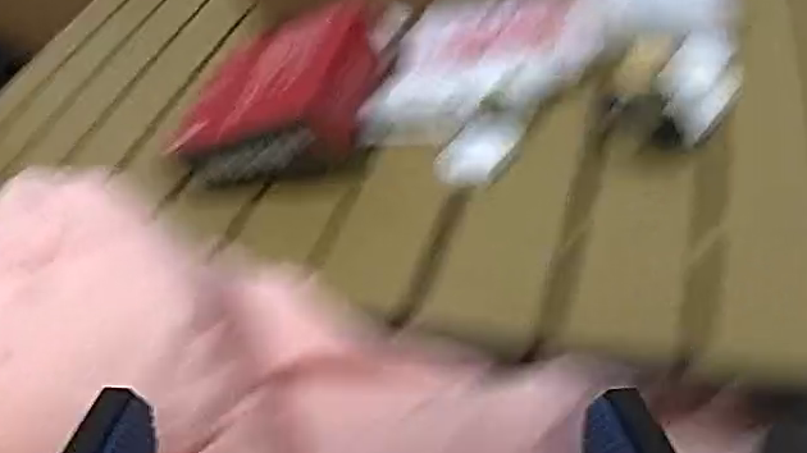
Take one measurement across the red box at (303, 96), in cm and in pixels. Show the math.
Real size ≈ 11.9 cm
Edge pixels: (180, 158), (378, 59)
Apparent size = √((378 - 180)² + (158 - 59)²) = 221 px
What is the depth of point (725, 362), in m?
0.266
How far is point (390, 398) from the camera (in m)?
0.277
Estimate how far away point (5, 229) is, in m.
0.346
